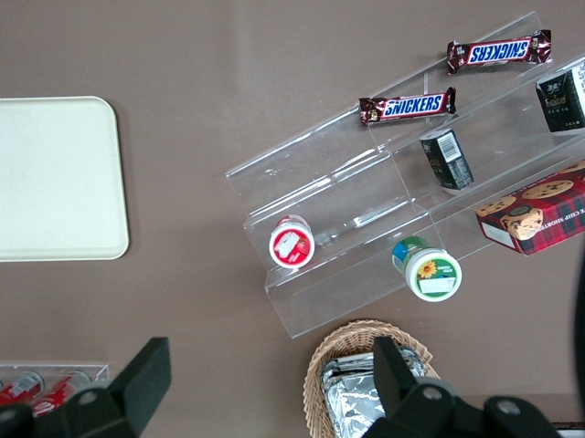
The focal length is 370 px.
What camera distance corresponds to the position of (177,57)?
1.770 feet

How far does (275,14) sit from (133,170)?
318 millimetres

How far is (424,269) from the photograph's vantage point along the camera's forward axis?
1.152ft

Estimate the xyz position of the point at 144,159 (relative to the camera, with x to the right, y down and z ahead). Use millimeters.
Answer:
(-238, -89, 566)

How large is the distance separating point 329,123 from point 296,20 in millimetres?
154

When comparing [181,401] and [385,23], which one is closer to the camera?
[385,23]

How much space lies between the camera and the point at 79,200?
1.903 feet

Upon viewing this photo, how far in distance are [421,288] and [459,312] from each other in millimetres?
308

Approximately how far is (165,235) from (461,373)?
0.552m

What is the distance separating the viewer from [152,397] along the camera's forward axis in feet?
0.410

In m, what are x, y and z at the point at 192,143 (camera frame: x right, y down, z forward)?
(-0.163, -0.112, 0.560)

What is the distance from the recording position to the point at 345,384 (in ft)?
1.782

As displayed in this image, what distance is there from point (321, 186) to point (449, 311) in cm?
30.2

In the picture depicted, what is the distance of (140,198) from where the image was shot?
0.576 m

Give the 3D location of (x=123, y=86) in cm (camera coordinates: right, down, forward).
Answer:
(-26.2, -19.6, 54.8)

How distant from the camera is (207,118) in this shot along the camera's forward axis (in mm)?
553

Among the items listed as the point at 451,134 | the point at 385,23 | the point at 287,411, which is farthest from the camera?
the point at 287,411

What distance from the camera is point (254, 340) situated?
62.1 cm

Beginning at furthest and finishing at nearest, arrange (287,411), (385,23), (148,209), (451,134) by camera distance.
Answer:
(287,411), (148,209), (385,23), (451,134)

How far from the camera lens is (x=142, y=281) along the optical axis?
602mm

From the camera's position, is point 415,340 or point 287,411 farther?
point 287,411

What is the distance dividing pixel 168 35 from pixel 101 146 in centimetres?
19.6

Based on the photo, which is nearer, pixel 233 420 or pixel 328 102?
pixel 328 102
